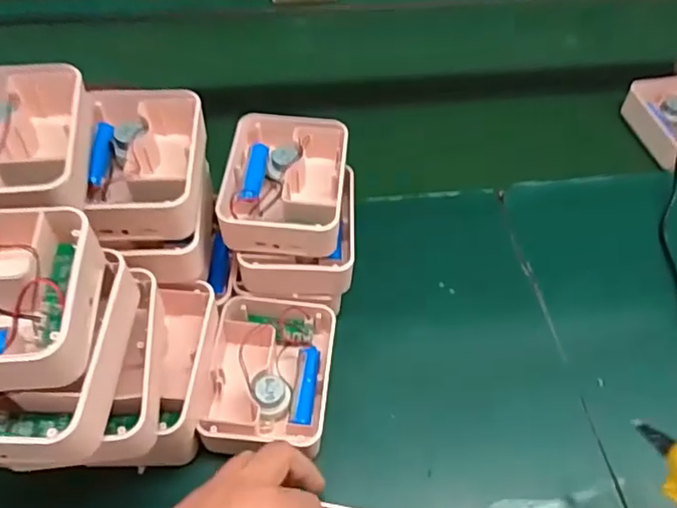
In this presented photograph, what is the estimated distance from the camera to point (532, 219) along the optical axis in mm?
629

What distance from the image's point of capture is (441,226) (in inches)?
25.61

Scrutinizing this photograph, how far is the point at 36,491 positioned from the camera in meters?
0.57

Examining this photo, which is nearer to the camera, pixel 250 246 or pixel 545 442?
pixel 250 246

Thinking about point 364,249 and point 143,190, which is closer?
point 143,190

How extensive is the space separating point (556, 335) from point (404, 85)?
508 mm

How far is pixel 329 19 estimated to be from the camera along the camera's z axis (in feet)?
3.05

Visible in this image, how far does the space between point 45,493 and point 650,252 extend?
635mm

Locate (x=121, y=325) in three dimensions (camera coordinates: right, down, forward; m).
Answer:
(-0.140, 0.046, 0.389)

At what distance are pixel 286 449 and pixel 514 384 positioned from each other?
0.27 meters

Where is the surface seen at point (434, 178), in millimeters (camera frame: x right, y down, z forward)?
(145, -113, 891)

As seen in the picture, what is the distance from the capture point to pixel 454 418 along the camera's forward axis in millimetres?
593

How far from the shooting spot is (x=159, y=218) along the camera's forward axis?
0.44m

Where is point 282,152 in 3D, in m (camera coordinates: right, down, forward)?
(-0.049, -0.088, 0.521)

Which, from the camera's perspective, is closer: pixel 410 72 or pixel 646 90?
pixel 646 90

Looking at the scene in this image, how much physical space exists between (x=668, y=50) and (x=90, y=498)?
932 millimetres

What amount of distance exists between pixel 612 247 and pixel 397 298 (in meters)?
0.22

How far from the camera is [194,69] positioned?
941 mm

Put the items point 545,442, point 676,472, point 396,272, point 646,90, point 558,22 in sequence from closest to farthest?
point 676,472, point 545,442, point 396,272, point 646,90, point 558,22

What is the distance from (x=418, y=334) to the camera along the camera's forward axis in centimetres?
62.8

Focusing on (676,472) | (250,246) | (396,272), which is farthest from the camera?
(396,272)

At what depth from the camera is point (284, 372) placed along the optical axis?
1.650ft

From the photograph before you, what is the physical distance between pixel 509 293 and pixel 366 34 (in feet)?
1.73
